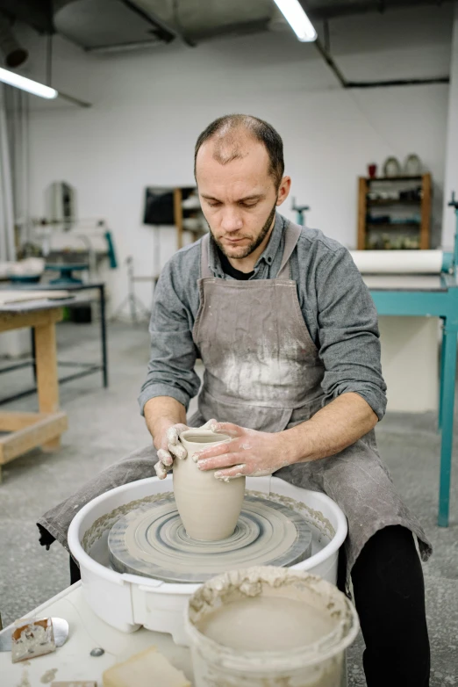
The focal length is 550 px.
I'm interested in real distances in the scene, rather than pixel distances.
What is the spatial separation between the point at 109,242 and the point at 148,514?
6.42m

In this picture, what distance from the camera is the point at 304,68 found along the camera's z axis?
20.5ft

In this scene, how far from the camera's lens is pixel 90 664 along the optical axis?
0.76 metres

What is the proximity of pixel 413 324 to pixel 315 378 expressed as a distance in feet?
4.75

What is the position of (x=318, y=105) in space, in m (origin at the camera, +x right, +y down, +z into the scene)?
(1.02, -2.70, 6.22)

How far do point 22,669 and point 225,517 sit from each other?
0.36 metres

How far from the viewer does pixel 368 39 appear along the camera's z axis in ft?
19.5

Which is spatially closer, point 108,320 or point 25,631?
point 25,631

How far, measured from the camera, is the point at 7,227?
17.6ft

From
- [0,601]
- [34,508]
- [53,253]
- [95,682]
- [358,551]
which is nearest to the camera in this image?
[95,682]

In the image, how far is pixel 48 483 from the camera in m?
2.25

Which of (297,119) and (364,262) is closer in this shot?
(364,262)

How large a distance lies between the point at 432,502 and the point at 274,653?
66.3 inches

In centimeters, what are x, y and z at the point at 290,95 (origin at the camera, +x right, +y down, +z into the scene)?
(71, -286, 631)

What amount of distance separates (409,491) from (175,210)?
16.8 feet

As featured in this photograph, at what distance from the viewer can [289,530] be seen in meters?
0.96

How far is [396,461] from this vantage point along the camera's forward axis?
2434 millimetres

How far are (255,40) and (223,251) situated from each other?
6.07 metres

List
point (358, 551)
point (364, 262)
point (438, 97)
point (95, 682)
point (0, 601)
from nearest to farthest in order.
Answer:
point (95, 682) → point (358, 551) → point (0, 601) → point (364, 262) → point (438, 97)

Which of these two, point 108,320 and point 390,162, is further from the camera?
point 108,320

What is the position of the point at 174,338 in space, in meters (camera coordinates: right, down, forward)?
(-0.13, -0.01, 1.33)

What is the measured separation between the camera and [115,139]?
711 cm

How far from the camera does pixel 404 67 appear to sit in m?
5.83
